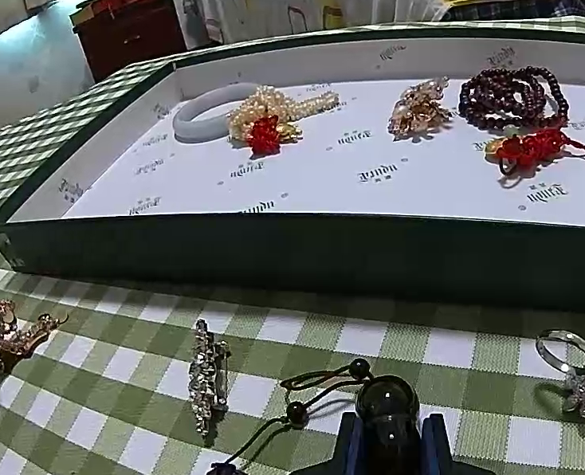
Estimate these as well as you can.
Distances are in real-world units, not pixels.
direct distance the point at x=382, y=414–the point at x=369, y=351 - 3 centimeters
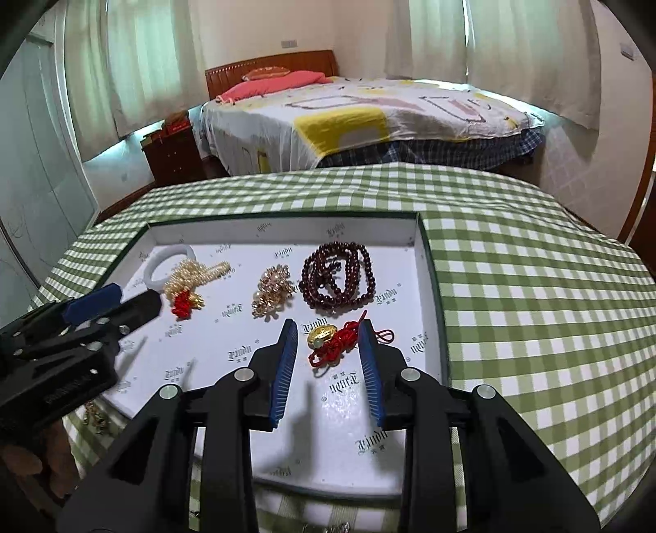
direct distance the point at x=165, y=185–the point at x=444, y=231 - 223 centimeters
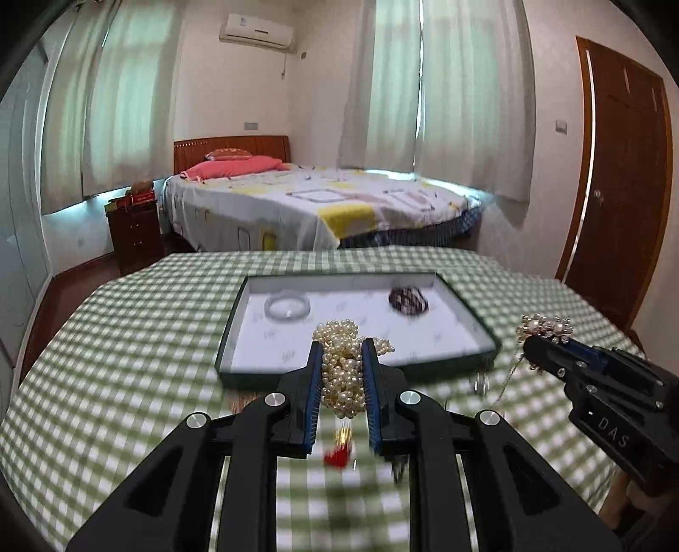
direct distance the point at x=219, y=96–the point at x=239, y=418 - 295 centimeters
